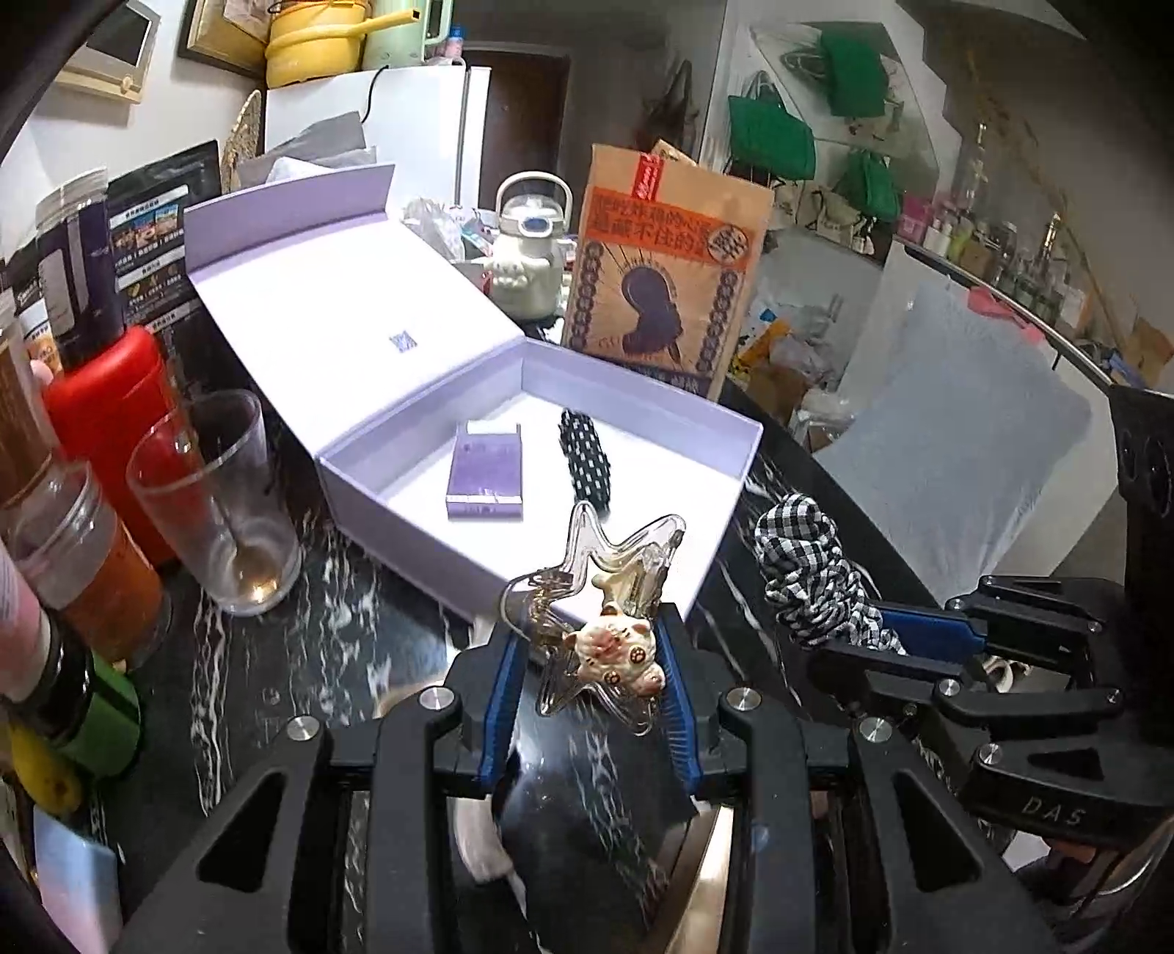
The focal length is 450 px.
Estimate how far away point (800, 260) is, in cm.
194.5
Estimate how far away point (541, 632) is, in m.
0.102
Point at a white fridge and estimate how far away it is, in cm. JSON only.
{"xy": [438, 140], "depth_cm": 72.9}
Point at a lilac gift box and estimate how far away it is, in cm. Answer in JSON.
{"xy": [368, 343], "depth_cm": 28.8}
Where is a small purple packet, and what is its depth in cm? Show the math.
Position in the image: (486, 459)
Edges: (450, 470), (521, 470)
Span in pixels = 521 - 450 = 71 px
True span ≈ 4.9 cm
Depth = focal length · true span / span in pixels = 450 · 4.9 / 71 = 31.1 cm
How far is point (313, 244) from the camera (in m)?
0.296
